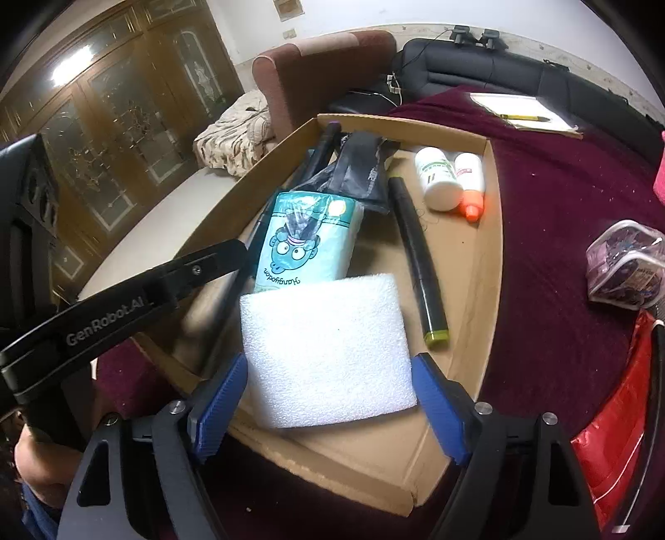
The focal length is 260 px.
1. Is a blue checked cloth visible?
no
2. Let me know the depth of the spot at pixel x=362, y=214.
about 0.15 m
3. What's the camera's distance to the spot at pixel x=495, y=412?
about 0.06 m
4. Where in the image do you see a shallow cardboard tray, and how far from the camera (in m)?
x=486, y=266, 0.13 m
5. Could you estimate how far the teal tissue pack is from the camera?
about 0.14 m
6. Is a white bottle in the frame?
yes
